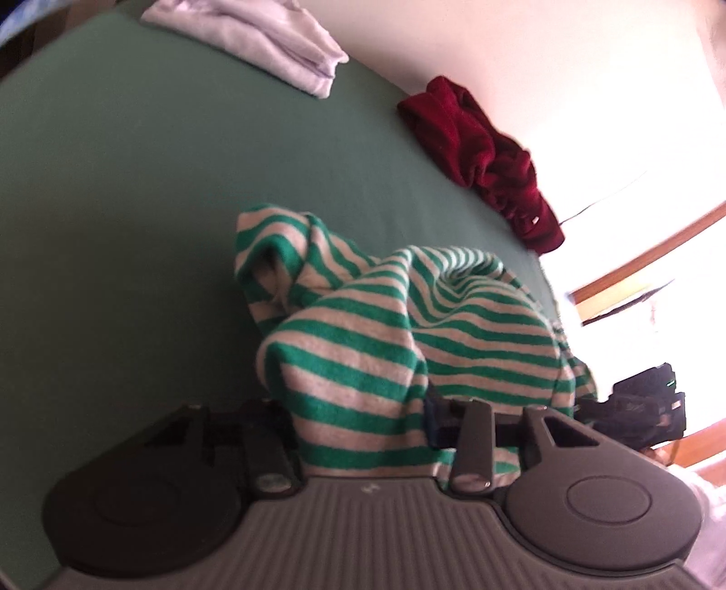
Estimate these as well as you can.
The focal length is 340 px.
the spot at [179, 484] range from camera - 5.3 centimetres
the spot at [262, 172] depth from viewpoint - 21.8 centimetres
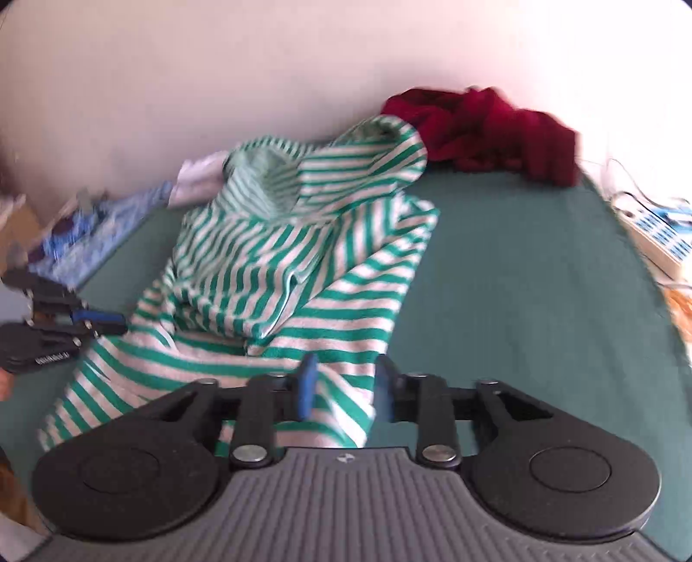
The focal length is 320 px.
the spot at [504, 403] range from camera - 7.6 centimetres
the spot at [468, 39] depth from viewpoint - 43.7 centimetres
